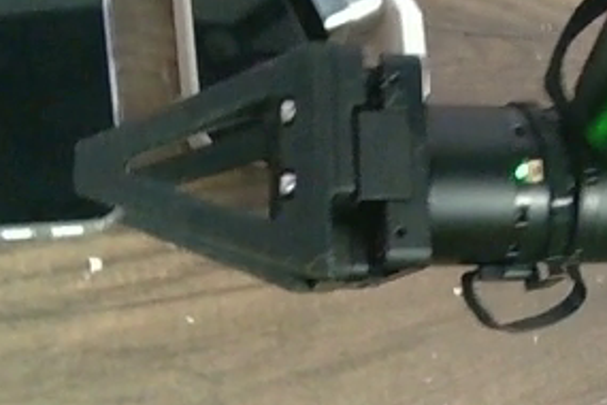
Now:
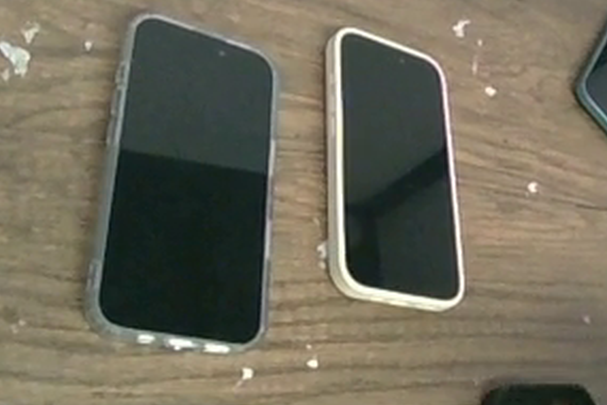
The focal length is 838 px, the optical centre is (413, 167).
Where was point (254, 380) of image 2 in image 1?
[105, 271]
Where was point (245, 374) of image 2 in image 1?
[94, 265]
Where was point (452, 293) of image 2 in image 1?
hidden
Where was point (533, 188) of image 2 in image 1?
hidden
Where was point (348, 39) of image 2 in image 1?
out of view
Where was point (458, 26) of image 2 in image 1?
out of view
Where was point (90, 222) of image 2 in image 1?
out of view
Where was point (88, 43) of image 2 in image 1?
out of view
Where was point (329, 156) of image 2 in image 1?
out of view
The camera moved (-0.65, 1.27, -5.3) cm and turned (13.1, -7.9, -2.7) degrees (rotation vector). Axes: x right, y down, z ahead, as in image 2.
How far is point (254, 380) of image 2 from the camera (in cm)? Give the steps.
Match in image 1: (105, 271)
Lens distortion: small
Corrected for the turn = (105, 271) rotated by (-13.1, 7.9, 2.7) degrees = (209, 454)
Shift in y = 454 − 380 = 74 px
Pixels from centre = 454 − 167 = 287 px
Depth = (focal length × move down − pixels from centre × move ahead) / shift = (838 × 1.27 − 287 × (-5.3)) / 74 = (1064.26 − (-1521.1)) / 74 = 2585.36 / 74 = 34.9 cm
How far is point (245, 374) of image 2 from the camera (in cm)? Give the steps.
Match in image 1: (94, 265)
Lens distortion: small
Corrected for the turn = (94, 265) rotated by (-13.1, 7.9, 2.7) degrees = (199, 447)
Shift in y = 447 − 374 = 73 px
Pixels from centre = 447 − 167 = 280 px
Depth = (focal length × move down − pixels from centre × move ahead) / shift = (838 × 1.27 − 280 × (-5.3)) / 73 = (1064.26 − (-1484)) / 73 = 2548.26 / 73 = 34.9 cm
